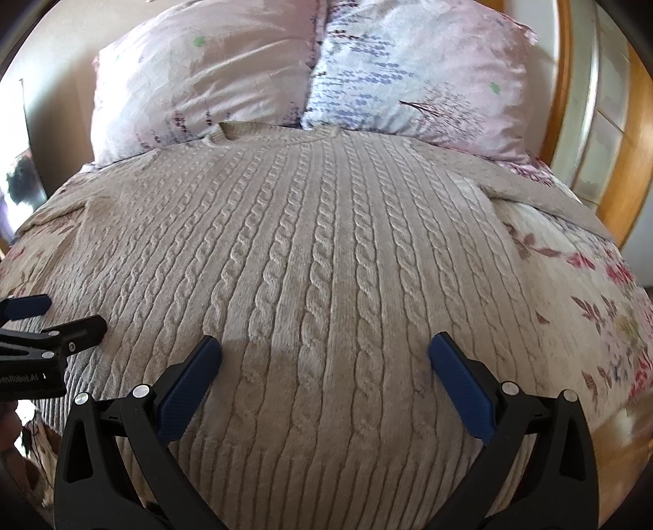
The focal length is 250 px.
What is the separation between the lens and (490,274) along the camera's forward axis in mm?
135

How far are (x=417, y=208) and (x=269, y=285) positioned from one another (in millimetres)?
132

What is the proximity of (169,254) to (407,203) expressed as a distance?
18.9 centimetres

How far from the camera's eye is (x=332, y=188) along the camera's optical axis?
21.7 centimetres

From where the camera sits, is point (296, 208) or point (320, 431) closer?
point (320, 431)

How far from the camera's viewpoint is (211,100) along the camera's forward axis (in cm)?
32.0

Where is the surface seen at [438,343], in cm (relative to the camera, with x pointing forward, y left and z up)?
(9.7, -4.8, -3.4)

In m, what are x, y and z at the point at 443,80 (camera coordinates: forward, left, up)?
(0.273, -0.178, 0.278)

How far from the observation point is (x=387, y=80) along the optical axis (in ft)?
0.960

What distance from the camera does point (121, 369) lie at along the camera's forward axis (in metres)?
0.090

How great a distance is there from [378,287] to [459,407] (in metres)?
0.076

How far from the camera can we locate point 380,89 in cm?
30.1

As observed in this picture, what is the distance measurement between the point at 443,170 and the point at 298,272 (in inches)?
8.79

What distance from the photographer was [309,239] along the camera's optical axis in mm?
161

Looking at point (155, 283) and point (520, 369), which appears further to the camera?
point (155, 283)

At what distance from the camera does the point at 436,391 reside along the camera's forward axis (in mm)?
90

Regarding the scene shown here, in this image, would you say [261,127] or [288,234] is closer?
[288,234]
